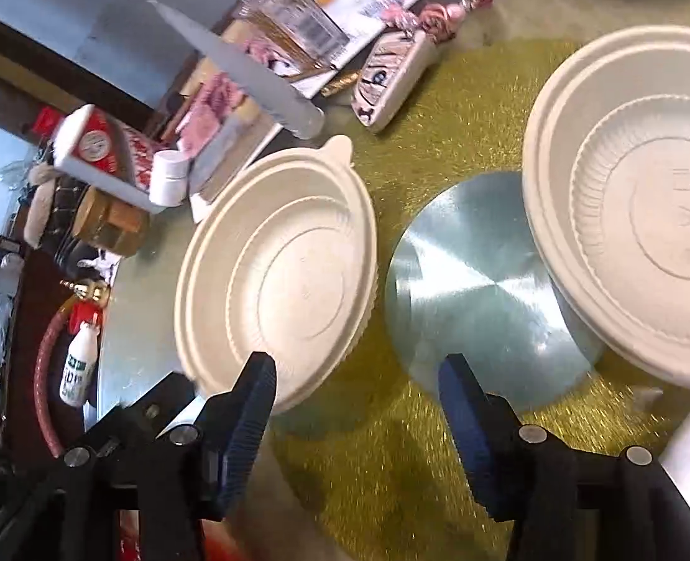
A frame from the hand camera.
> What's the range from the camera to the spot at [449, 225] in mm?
191
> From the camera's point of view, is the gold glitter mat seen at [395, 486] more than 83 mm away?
yes
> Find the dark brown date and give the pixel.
not in the image
